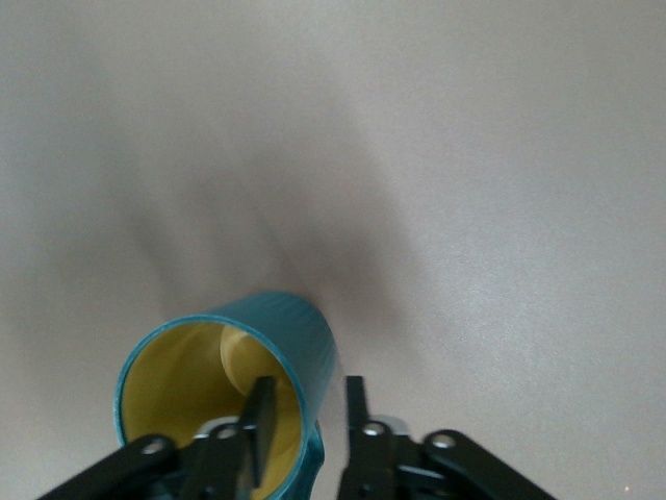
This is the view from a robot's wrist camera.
Of the surface at (0,225) and the cup located at (231,389), the shallower in depth is the cup located at (231,389).
Along the camera's viewing axis, the surface at (366,99) is 238 mm out.
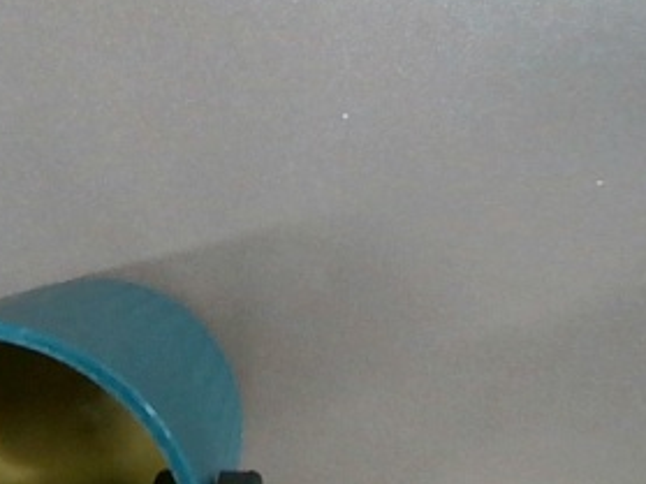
Along the camera's viewing axis, the surface at (545,200) is 234 mm out.
